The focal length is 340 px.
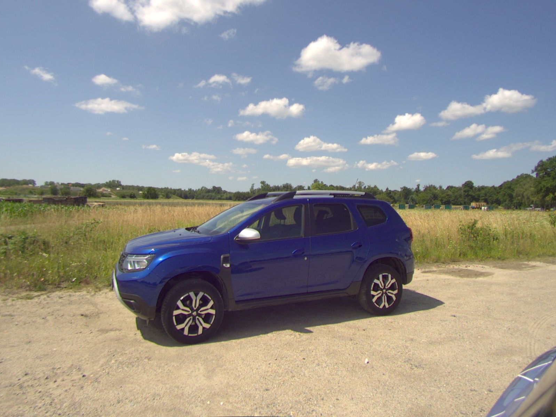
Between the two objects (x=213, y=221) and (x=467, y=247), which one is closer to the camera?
(x=213, y=221)

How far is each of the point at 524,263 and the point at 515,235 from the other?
107 inches

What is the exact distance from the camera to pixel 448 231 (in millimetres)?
11309

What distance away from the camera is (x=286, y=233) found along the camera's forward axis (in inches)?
200

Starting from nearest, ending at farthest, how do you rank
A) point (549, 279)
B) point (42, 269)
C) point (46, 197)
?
point (42, 269)
point (549, 279)
point (46, 197)

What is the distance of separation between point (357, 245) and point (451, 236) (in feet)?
25.7

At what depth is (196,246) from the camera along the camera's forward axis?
12.6 ft

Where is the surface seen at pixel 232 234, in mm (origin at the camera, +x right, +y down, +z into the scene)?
(-540, 291, 4061)

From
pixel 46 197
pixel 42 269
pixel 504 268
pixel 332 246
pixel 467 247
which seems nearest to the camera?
pixel 332 246

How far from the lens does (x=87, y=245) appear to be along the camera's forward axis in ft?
26.5

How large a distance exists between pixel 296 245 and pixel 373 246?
1147 millimetres

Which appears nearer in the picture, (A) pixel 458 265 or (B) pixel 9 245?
(B) pixel 9 245

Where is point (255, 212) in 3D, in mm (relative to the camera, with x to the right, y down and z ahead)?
(-292, 54, 4309)

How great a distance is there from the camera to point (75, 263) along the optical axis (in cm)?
608

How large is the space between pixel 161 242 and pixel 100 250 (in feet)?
14.9

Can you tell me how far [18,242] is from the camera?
6.92 meters

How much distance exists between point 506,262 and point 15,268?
38.8 ft

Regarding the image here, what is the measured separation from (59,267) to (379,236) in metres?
5.62

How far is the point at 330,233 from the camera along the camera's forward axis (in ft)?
15.1

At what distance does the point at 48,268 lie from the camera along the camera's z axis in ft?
19.8

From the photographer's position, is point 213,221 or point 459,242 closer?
point 213,221

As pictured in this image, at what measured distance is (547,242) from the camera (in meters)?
12.6

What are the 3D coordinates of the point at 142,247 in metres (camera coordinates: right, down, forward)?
(-1.53, 0.42, 3.78)
